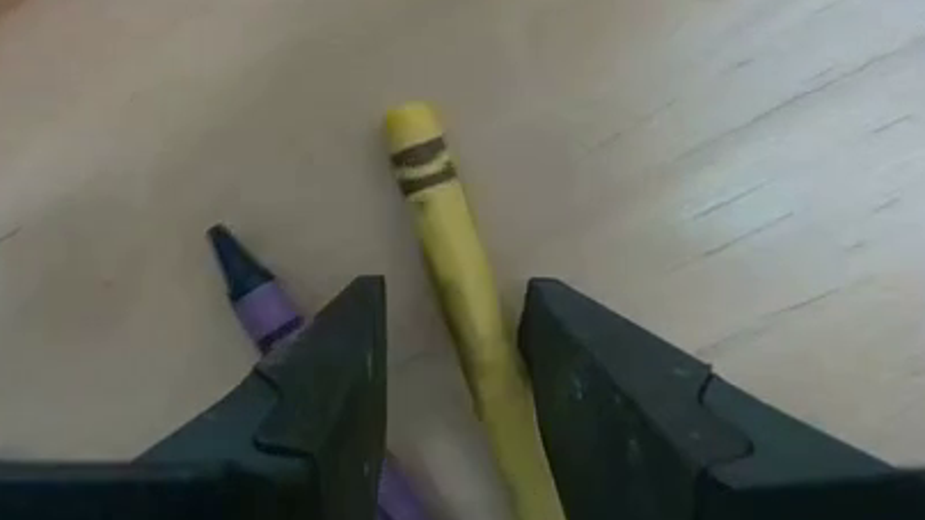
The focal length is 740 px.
| alignment offset from the gripper axis to the purple crayon near column 269, row 312 (inches; count right and down as positive) | [-1.2, +0.2] |
| hand move to the yellow crayon near column 463, row 271 (inches; positive means right and down and forward) | [+0.0, -0.2, +0.0] |
